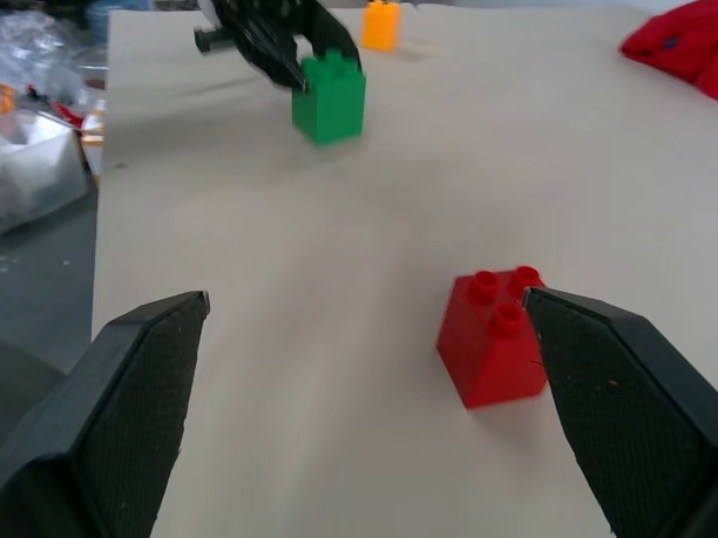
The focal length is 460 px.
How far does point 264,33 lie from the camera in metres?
0.282

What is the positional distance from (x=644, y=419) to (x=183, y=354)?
7.6cm

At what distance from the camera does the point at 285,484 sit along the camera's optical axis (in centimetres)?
14.5

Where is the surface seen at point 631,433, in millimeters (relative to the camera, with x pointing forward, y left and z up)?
(68, -40, -24)

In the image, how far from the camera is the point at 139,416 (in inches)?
2.61

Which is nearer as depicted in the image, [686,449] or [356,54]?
[686,449]

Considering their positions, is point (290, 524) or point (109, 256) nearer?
point (290, 524)

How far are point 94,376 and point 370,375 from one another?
126mm

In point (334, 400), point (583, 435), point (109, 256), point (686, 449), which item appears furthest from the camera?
point (109, 256)

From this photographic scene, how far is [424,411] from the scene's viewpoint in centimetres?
16.9

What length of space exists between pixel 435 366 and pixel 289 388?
0.058 meters

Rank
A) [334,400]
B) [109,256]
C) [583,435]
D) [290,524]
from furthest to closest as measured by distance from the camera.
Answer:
1. [109,256]
2. [334,400]
3. [290,524]
4. [583,435]

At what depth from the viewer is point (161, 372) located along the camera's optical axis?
0.075 metres

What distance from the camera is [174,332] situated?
0.082 metres

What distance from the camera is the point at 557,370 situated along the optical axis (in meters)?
0.090

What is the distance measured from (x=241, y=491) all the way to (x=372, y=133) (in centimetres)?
26.0

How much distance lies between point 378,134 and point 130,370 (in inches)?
11.65

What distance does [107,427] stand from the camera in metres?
0.058

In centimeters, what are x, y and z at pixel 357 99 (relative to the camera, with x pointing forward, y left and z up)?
(30.4, 0.1, 11.2)

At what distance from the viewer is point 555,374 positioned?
90 mm

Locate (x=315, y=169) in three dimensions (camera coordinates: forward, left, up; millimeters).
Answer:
(291, 28, 63)

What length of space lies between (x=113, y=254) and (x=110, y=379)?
0.586ft

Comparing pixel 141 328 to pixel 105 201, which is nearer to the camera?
pixel 141 328
